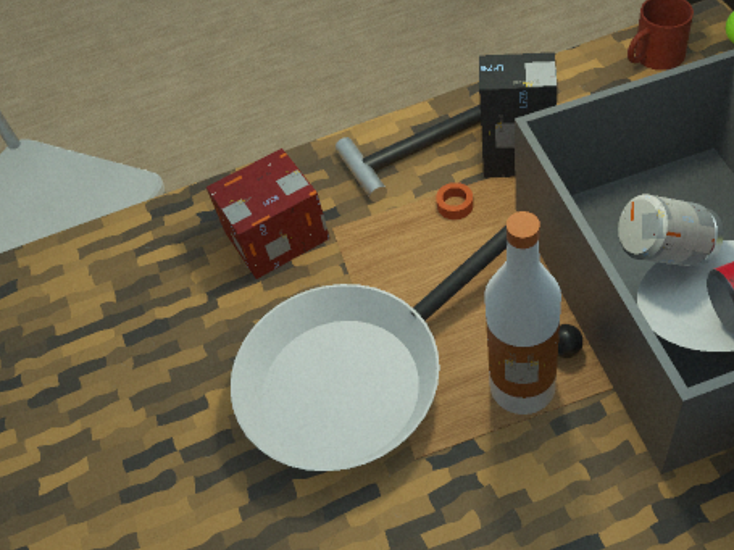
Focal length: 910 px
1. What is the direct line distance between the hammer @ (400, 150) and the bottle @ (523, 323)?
about 456 millimetres
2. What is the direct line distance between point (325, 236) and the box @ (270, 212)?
about 103 millimetres
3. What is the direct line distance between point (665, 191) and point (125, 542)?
about 786 millimetres
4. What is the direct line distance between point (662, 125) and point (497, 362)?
about 414 millimetres
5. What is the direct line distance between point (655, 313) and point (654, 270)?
about 71 millimetres
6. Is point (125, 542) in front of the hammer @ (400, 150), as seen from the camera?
yes
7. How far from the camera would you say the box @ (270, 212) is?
about 1127 millimetres
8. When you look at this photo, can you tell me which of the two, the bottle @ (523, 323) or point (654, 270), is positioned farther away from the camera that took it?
point (654, 270)
